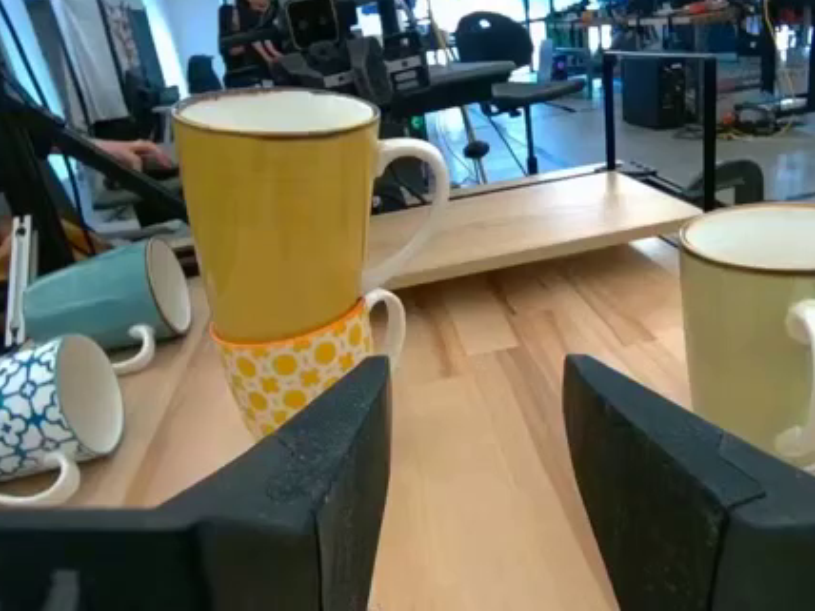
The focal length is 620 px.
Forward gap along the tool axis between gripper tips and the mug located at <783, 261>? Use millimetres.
164 mm along the approach axis.
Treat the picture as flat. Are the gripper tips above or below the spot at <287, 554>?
In the picture, the gripper tips are above the spot at <287, 554>.
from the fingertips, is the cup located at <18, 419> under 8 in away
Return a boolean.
false
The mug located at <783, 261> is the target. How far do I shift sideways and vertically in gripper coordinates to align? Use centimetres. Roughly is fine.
You'd move 15 cm to the right and 4 cm down.
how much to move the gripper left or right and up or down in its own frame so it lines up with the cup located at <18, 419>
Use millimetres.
To center the cup located at <18, 419> on the tool axis, the gripper moves 255 mm to the left and 156 mm down.
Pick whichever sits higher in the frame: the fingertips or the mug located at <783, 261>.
In the frame, the mug located at <783, 261> appears higher than the fingertips.
